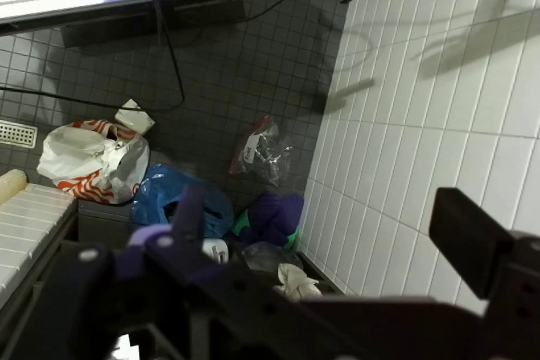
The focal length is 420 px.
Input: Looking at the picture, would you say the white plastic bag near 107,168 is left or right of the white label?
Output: Left
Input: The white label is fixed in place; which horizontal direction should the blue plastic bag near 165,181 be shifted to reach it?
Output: Right
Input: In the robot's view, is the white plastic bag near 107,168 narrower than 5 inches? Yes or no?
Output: No
